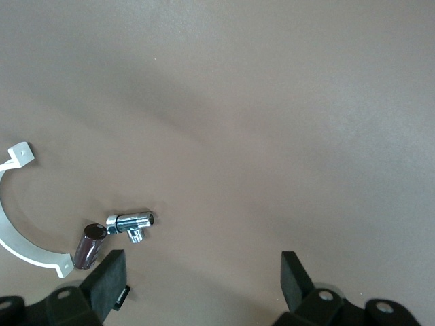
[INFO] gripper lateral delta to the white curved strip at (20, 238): left 28.6 centimeters
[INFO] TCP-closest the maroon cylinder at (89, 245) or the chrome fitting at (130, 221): the chrome fitting
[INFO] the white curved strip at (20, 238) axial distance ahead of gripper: 21.9 centimeters
